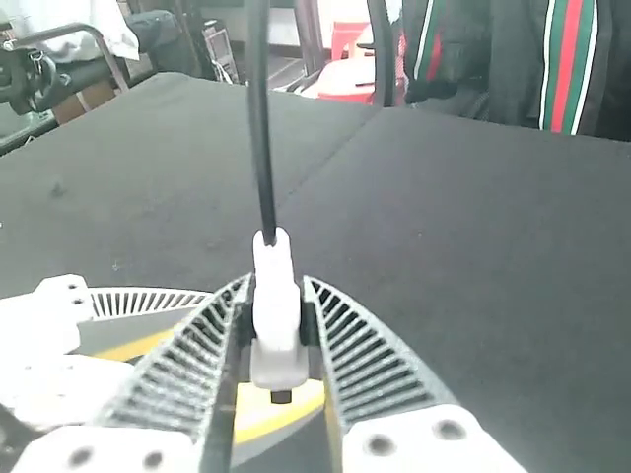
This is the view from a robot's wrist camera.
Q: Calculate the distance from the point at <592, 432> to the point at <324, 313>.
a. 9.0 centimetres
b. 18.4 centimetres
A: b
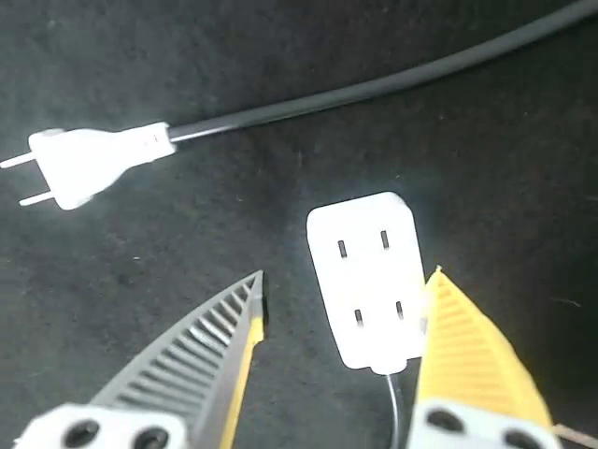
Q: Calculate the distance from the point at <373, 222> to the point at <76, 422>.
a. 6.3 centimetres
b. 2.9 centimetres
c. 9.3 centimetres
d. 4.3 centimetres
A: c
